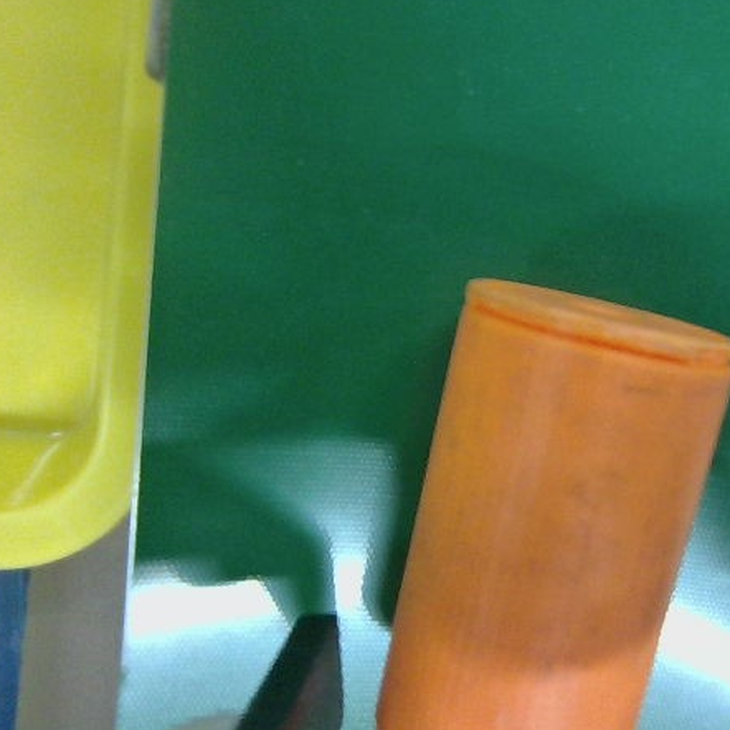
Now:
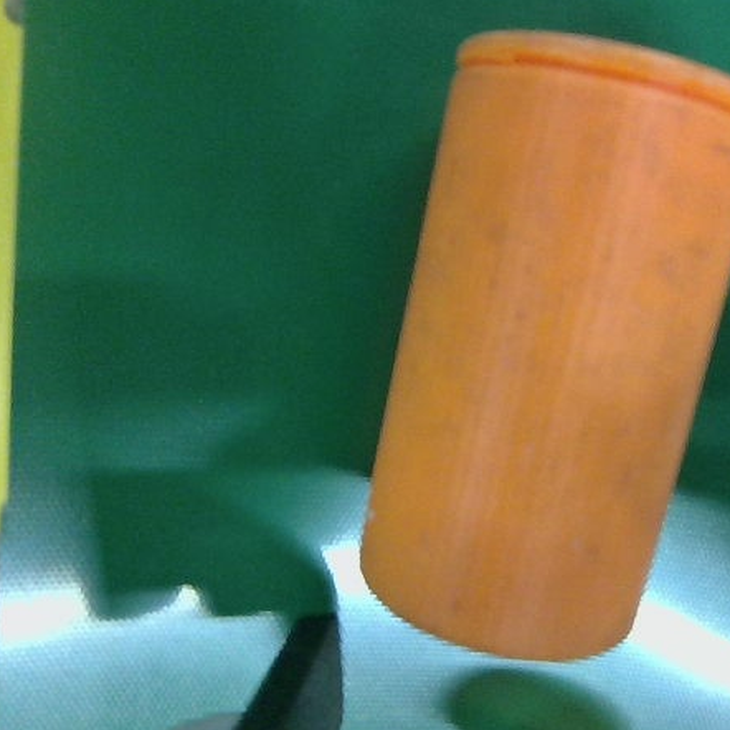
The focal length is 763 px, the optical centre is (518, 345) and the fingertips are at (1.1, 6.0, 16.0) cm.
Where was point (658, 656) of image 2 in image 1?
[681, 660]
